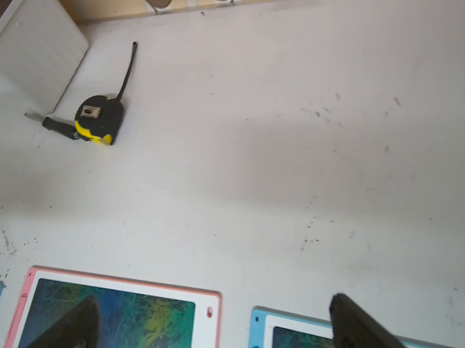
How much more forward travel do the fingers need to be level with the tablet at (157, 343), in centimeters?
9.9 cm.
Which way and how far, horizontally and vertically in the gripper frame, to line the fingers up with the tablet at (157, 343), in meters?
Left: 0.062 m and down: 0.192 m.
